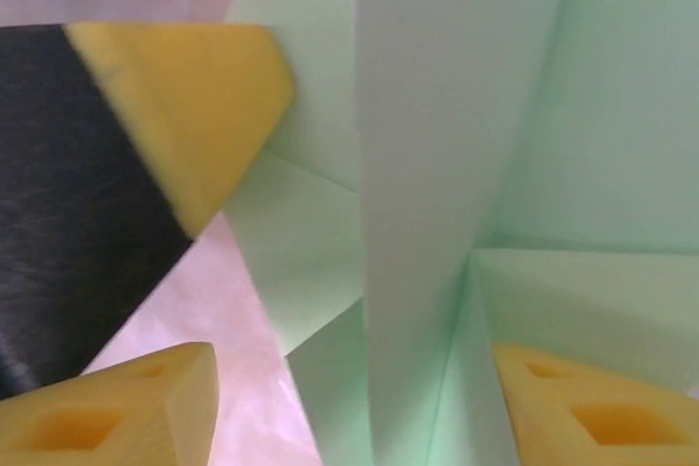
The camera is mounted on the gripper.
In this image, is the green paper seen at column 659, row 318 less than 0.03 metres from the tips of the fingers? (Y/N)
N
